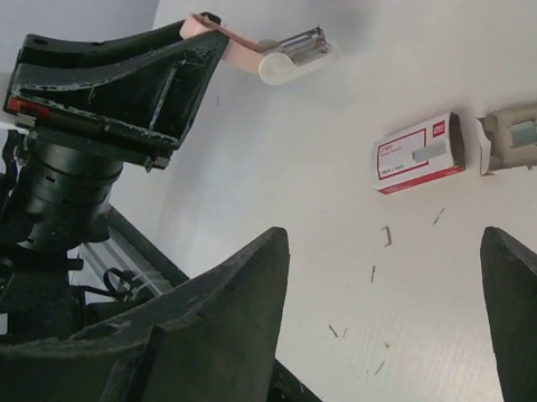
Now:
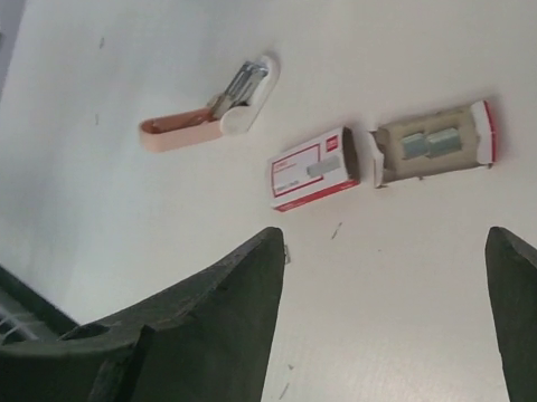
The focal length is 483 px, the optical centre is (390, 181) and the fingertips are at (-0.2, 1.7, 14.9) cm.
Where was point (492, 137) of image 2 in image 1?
out of view
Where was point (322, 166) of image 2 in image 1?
[428, 152]
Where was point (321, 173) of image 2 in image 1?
[426, 158]
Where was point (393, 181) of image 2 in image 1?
[500, 169]
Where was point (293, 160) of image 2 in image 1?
[399, 144]
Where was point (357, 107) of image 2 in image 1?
[466, 92]
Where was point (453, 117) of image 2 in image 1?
out of view
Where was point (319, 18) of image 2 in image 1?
[430, 2]
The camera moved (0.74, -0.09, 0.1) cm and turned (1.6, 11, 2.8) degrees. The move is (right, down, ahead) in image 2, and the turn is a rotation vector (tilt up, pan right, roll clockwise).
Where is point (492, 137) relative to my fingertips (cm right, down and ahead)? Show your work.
Match in image 1: out of view, so can't triangulate
Depth by eye ≈ 26.2 cm
Right of the camera = (x − centre x) × depth / focal length = (492 − 390) × 26.2 / 483 = 5.5 cm
Down from the camera = (y − centre y) × depth / focal length = (137 − 181) × 26.2 / 483 = -2.4 cm
From the fingertips = (right, down, depth) − fingertips = (5.5, -2.4, 26.2) − (-0.2, 1.7, 14.9) = (5.7, -4.1, 11.3) cm
Is that point where the fingertips would close? no
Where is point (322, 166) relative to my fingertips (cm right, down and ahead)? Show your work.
Match in image 1: (428, 152)
Lens distortion: small
Corrected for the turn = (428, 152) rotated by (-1.6, -11, -2.8) degrees = (334, 166)
Disparity in x = 334 − 322 = 12 px
Pixels from centre = 334 − 390 = -56 px
Depth = (focal length × move right − pixels from centre × move ahead) / disparity = (483 × 0.74 − (-56) × 0.1) / 12 = (357.42 − (-5.6)) / 12 = 363.02 / 12 = 30.3 cm
Right of the camera = (x − centre x) × depth / focal length = (322 − 390) × 30.3 / 483 = -4.3 cm
Down from the camera = (y − centre y) × depth / focal length = (166 − 181) × 30.3 / 483 = -0.9 cm
From the fingertips = (right, down, depth) − fingertips = (-4.3, -0.9, 30.3) − (-0.2, 1.7, 14.9) = (-4.1, -2.6, 15.4) cm
Is that point where the fingertips would close? no
